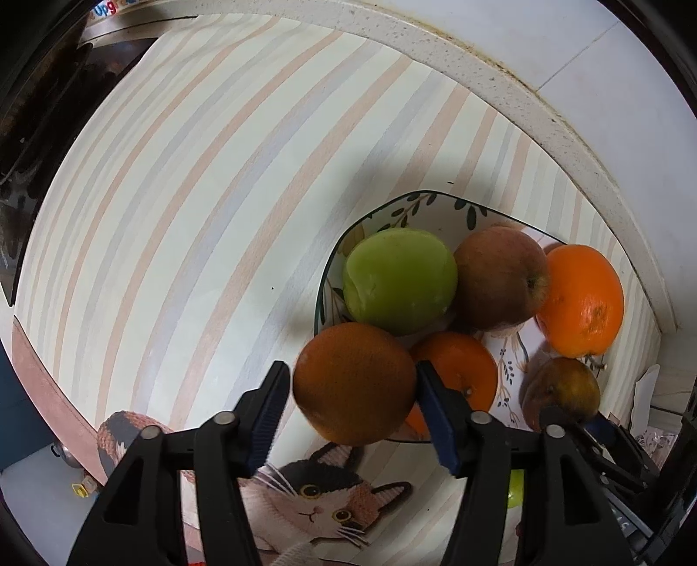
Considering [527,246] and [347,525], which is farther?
[347,525]

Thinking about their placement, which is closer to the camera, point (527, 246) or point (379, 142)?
point (527, 246)

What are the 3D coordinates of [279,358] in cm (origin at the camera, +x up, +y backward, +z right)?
(-4.1, -16.6, -4.6)

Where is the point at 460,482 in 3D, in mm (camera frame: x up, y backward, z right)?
(-166, -180, 98)

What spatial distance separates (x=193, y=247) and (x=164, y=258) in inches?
1.00

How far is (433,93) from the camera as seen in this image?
0.185m

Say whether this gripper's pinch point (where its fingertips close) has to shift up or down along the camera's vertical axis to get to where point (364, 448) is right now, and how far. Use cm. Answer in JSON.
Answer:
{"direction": "down", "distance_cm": 7.6}

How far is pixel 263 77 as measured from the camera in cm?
16.7

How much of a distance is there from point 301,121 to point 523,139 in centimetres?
21.7

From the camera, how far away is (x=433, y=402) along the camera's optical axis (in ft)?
0.272

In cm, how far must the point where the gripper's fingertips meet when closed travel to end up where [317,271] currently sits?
6.7

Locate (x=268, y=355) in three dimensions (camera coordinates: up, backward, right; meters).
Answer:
(-0.039, -0.165, -0.053)

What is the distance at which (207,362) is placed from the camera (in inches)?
6.29

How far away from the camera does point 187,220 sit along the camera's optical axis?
16.0 cm

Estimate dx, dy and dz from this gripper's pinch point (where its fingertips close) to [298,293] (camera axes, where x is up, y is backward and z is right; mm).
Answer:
(36, -38, -33)

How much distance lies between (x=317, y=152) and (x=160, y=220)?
12.7 cm

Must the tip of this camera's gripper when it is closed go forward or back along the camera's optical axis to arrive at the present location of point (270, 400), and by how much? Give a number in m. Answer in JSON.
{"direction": "back", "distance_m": 0.046}

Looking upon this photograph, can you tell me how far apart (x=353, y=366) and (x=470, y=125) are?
23.1cm

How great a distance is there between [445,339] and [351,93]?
20.1cm

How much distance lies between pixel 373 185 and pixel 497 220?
0.295 feet

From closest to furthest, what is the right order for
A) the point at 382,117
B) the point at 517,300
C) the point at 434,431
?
the point at 434,431 → the point at 517,300 → the point at 382,117

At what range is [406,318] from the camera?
0.395ft

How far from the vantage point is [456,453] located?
6.1 centimetres

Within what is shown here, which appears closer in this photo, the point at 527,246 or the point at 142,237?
the point at 527,246

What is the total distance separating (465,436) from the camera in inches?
2.56

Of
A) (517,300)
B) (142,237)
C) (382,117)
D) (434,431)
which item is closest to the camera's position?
(434,431)

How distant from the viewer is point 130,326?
0.498 feet
